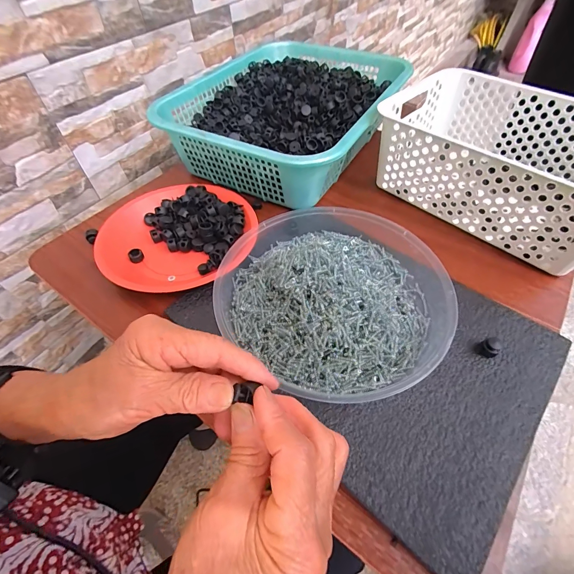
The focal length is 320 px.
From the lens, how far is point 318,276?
31.1 centimetres

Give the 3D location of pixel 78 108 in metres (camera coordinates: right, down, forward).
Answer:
(-0.310, -0.265, 0.469)

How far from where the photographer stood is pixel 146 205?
1.439 feet

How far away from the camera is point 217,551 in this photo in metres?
0.143

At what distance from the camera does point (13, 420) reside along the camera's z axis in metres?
0.187

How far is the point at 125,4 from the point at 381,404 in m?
0.636

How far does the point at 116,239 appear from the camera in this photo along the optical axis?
15.72 inches

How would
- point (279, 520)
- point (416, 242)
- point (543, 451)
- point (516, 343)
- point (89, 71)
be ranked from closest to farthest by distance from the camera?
point (279, 520) → point (516, 343) → point (416, 242) → point (89, 71) → point (543, 451)

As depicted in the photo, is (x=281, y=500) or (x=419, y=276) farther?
(x=419, y=276)

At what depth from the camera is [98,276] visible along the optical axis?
0.405 m

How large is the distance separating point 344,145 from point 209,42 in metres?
0.437

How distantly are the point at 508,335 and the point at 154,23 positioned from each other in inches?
26.38

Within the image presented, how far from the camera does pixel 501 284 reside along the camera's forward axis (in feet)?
1.220

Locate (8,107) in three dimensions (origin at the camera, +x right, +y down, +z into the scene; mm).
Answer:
(-358, -231, 407)

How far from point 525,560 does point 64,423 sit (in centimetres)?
86.7

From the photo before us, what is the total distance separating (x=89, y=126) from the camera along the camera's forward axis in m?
0.492

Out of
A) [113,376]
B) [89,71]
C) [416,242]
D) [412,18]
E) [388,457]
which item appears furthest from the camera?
[412,18]

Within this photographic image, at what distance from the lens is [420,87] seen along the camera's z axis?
1.509 ft

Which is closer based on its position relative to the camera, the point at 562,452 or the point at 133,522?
the point at 133,522

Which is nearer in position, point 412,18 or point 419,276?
point 419,276

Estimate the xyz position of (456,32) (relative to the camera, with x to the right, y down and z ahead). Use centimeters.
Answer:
(101.1, -151.5, 188.7)

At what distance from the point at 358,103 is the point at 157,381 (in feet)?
1.548

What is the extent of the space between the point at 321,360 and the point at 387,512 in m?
0.122
